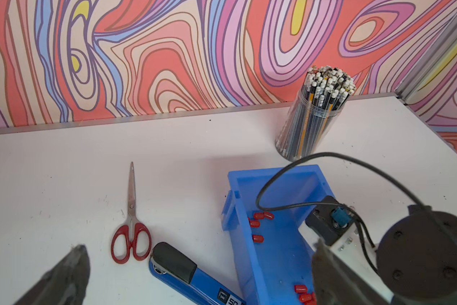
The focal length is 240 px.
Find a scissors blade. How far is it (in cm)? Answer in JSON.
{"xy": [132, 178], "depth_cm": 47.4}
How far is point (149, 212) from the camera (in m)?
0.43
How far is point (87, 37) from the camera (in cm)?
46.0
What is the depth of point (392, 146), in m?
0.59
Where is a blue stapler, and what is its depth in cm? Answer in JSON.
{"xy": [173, 267], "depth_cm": 32.8}
